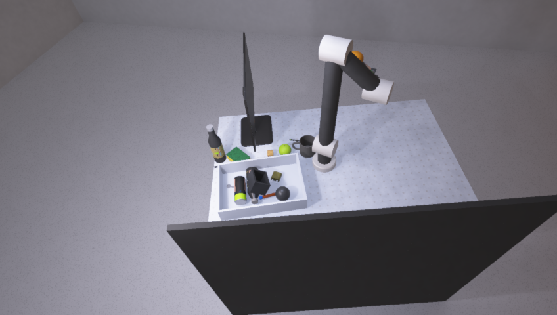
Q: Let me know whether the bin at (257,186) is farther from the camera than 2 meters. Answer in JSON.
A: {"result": false}
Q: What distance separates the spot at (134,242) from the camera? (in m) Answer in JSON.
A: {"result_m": 2.09}
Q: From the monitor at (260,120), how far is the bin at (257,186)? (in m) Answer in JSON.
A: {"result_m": 0.52}
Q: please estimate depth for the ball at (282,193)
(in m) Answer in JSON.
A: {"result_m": 1.35}
